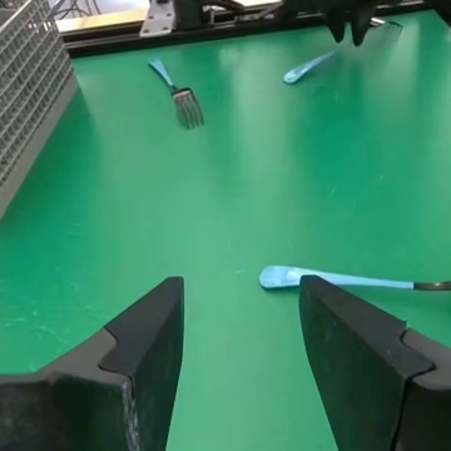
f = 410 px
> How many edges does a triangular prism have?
A triangular prism has nine edges.
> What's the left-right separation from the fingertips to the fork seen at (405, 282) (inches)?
right 5.2
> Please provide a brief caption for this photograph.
Blue-handled utensils on a green surface
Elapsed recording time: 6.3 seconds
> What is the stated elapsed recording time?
The stated elapsed recording time is 6.3 seconds.
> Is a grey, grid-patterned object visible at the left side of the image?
Yes, it is.
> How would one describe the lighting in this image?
Bright, with soft reflections
